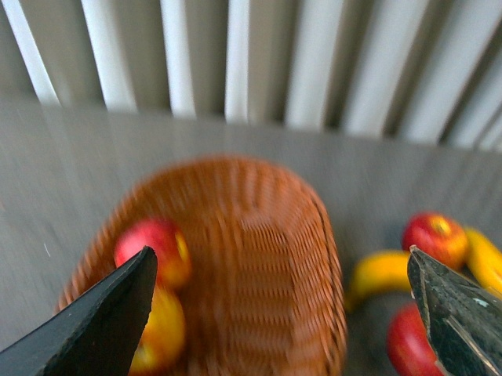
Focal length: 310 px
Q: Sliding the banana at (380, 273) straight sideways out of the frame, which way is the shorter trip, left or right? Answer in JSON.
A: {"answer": "right"}
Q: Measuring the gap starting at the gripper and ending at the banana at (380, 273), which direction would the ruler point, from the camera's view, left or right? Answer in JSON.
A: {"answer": "right"}
